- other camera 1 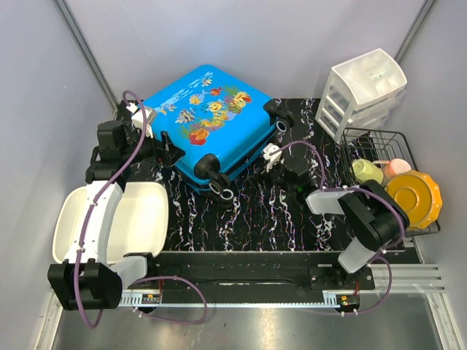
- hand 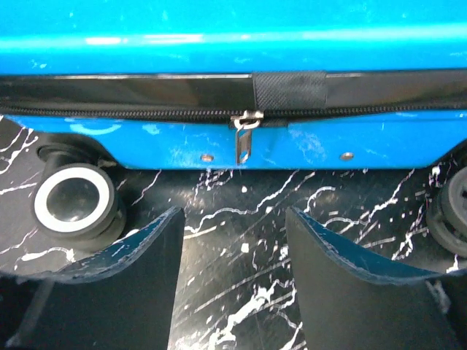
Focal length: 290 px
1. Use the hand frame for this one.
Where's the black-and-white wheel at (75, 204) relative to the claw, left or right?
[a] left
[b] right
[a]
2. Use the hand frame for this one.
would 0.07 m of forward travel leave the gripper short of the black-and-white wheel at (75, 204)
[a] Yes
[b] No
[b]
